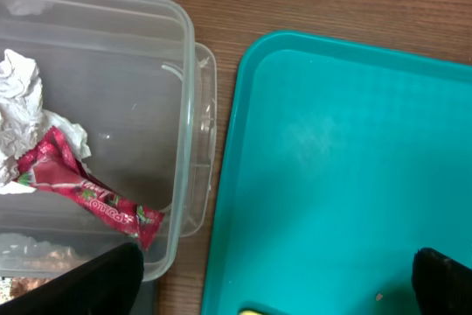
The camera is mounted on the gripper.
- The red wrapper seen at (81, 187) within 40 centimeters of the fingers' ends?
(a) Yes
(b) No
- a
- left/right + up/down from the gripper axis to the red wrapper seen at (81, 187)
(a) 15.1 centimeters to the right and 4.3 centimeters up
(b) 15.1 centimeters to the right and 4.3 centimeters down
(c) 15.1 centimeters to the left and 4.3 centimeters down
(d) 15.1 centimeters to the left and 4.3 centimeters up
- c
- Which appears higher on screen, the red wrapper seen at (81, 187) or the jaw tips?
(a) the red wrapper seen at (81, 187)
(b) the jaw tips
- a
